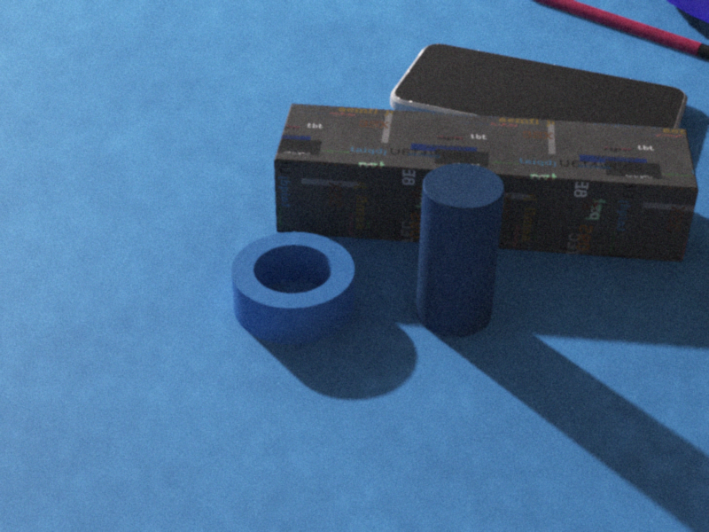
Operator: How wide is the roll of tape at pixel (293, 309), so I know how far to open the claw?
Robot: approx. 1.9 inches
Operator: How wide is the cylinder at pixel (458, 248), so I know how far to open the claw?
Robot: approx. 1.2 inches
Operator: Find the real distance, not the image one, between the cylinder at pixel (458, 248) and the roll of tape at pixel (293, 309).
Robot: approx. 2.7 inches
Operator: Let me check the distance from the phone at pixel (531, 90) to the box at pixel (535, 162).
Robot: approx. 4.8 inches
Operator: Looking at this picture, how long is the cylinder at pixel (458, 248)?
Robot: approx. 2.7 inches
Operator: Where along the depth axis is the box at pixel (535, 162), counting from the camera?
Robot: approx. 20.1 inches
